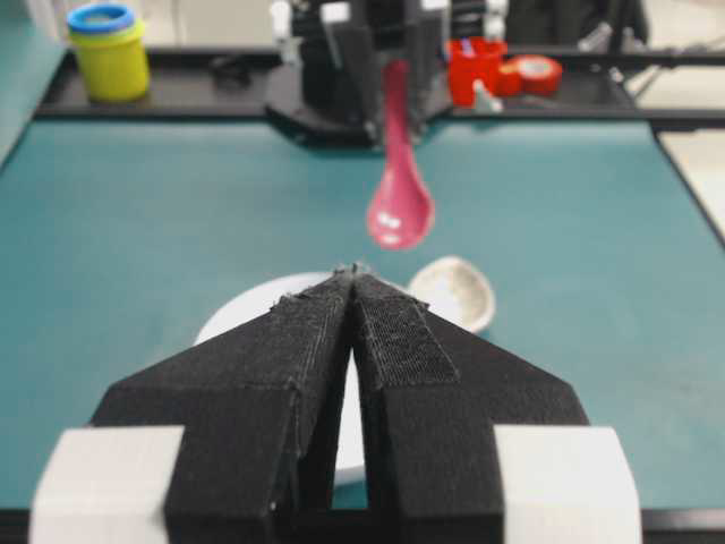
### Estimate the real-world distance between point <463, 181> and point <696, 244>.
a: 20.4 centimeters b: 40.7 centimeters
a

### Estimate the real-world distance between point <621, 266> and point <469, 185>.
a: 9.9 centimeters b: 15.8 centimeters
b

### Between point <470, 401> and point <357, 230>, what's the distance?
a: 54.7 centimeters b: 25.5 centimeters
a

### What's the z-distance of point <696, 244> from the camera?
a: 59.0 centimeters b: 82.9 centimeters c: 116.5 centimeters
a

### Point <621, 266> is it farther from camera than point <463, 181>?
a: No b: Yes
a

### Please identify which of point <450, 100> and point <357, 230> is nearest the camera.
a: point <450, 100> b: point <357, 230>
b

